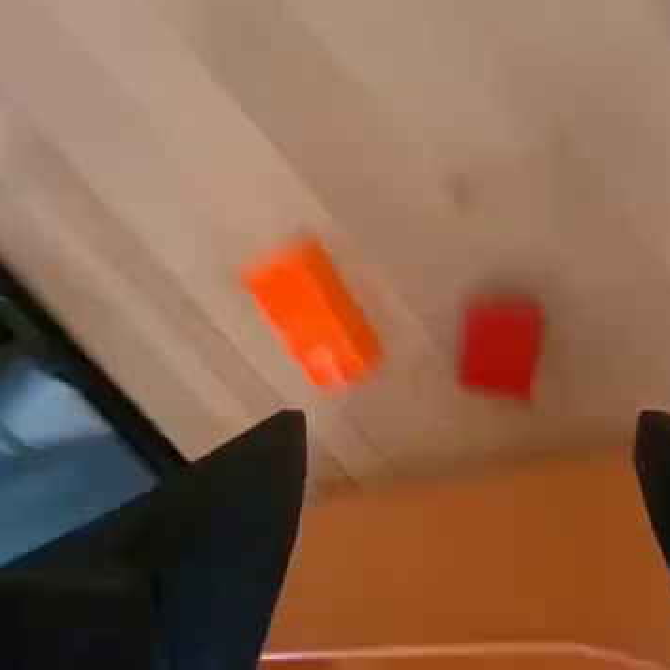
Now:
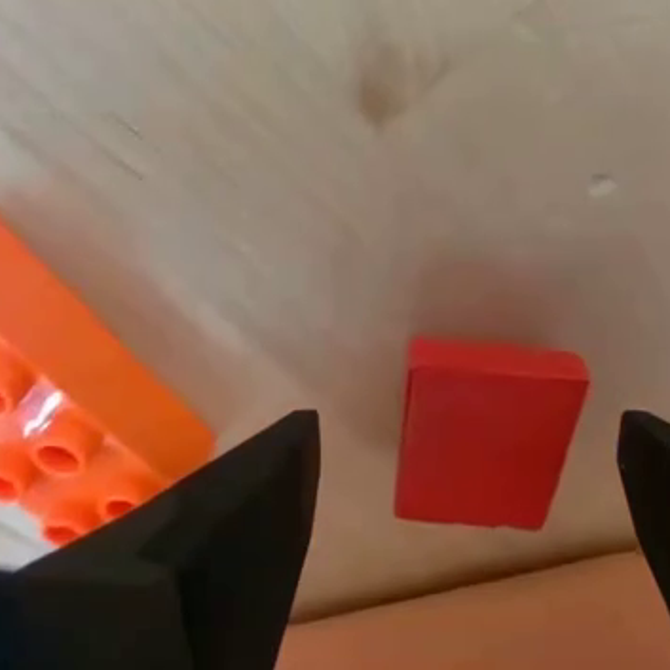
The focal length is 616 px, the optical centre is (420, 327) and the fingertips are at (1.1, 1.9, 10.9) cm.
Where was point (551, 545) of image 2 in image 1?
[550, 437]
